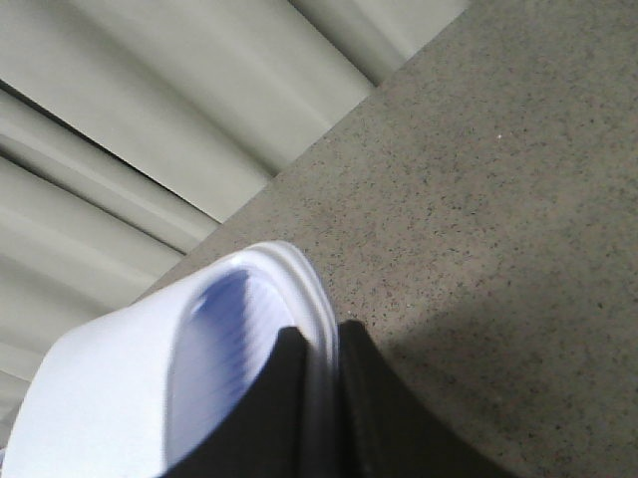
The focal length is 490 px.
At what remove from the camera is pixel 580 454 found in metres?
0.226

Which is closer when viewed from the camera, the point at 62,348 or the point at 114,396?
the point at 114,396

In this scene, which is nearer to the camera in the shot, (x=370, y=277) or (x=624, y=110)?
(x=624, y=110)

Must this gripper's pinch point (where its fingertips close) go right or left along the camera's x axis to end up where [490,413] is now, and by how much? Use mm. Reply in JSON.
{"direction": "right", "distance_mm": 90}

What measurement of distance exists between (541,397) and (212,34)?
444mm

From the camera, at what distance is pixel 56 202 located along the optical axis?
1.967ft

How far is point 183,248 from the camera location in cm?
67.0

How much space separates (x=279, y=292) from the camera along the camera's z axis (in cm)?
12.1

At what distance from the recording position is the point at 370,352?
0.319 ft

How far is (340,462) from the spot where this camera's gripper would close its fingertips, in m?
0.027

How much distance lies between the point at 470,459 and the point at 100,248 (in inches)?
25.97

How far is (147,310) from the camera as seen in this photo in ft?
0.465

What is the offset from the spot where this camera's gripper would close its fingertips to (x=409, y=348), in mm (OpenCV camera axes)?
(57, 48, 209)

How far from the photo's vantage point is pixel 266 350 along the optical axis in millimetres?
127

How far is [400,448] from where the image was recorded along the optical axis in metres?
0.067

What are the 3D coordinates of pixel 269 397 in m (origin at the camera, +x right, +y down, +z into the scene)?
(-0.009, 0.028, 0.082)

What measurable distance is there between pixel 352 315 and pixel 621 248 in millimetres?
189

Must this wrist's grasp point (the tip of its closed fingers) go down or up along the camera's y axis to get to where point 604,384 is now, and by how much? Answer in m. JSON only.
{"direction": "down", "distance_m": 0.043}

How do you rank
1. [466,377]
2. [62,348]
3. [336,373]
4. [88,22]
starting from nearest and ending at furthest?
[336,373]
[62,348]
[466,377]
[88,22]

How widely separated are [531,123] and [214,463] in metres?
0.355

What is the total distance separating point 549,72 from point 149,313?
0.354 m

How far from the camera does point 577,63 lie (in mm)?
359

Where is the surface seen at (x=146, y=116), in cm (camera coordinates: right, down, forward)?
(-19.4, -12.4, 53.8)

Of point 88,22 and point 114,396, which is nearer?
point 114,396

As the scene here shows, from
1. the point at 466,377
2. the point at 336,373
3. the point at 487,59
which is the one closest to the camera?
the point at 336,373

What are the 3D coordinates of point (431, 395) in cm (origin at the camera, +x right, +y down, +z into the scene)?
(6.6, 10.1, 29.6)

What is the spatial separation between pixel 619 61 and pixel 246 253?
1.059ft
